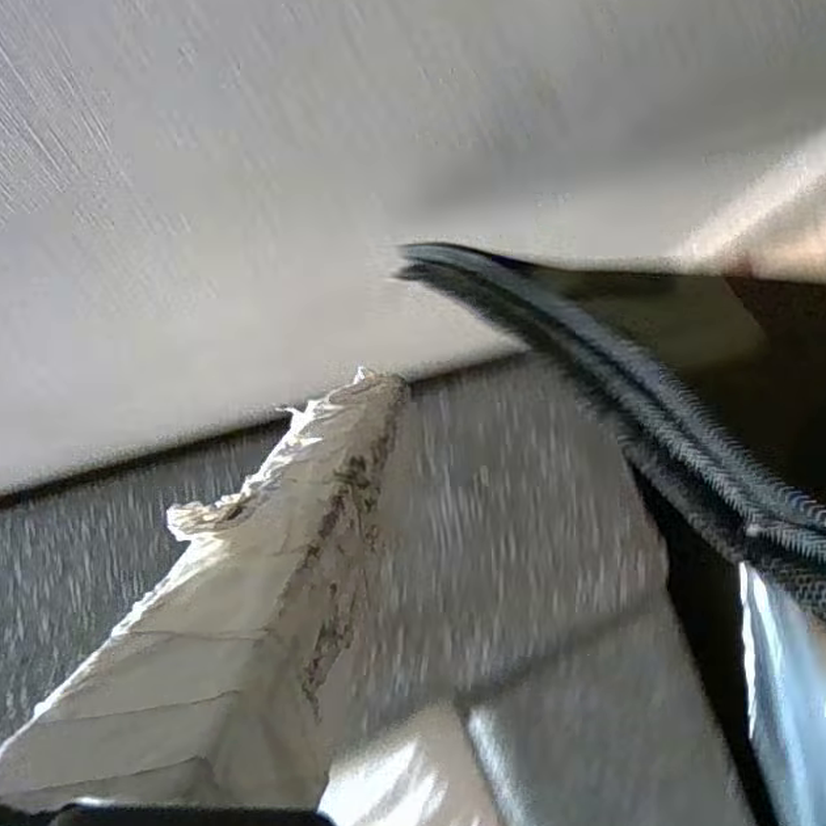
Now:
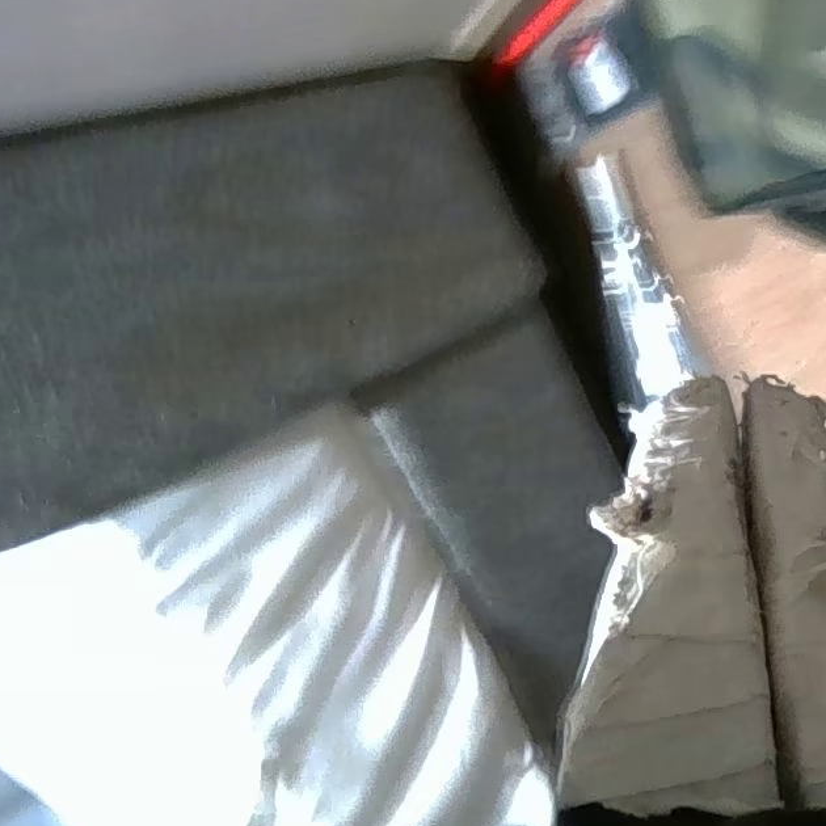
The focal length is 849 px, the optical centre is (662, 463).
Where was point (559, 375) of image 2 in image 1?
[675, 671]
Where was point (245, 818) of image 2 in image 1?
out of view
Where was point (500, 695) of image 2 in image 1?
out of view
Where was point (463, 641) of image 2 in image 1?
out of view
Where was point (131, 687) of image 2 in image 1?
out of view
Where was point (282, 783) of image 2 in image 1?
out of view
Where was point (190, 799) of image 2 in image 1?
out of view
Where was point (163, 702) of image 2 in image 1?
out of view
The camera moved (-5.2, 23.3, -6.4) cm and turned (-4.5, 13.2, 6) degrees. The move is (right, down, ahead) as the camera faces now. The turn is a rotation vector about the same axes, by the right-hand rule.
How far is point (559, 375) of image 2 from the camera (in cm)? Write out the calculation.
Same point in image 1: (675, 671)
Lens distortion: small
Corrected for the turn = (675, 671) rotated by (4.5, -13.2, -6) degrees = (497, 613)
Shift in y = 613 − 375 = 238 px
Pixels from centre = 613 − 463 = 150 px
Depth = (focal length × move down − pixels from centre × move ahead) / shift = (849 × 23.3 − 150 × (-6.4)) / 238 = (19781.7 − (-960)) / 238 = 20741.7 / 238 = 87.2 cm
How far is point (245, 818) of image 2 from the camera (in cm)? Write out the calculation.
Same point in image 1: out of view, so can't triangulate
Depth ≈ 67.6 cm
